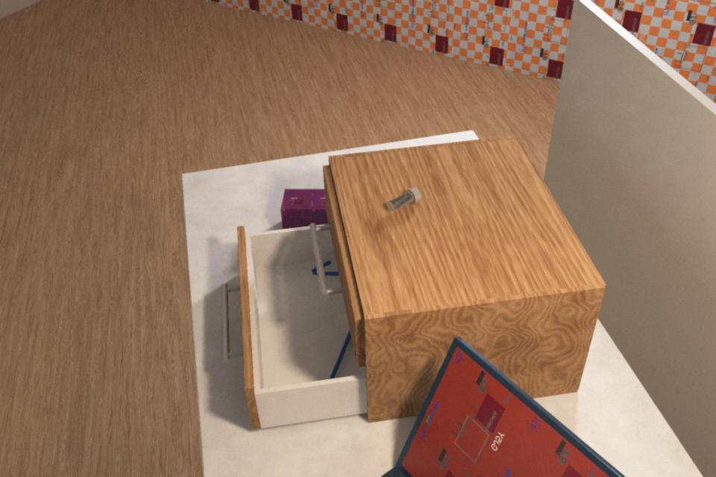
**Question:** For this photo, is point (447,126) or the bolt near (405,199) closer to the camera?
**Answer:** Should be the bolt near (405,199).

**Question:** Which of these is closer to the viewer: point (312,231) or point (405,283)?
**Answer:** Point (405,283) is in front.

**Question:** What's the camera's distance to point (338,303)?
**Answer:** Around 1239 mm.

